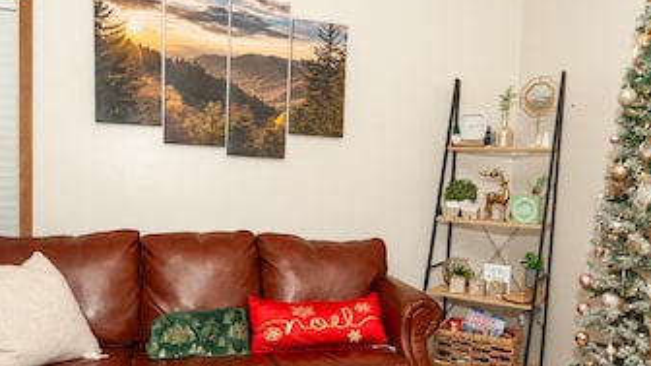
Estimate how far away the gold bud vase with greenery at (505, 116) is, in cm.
335.4
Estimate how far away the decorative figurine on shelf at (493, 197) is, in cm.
339.5
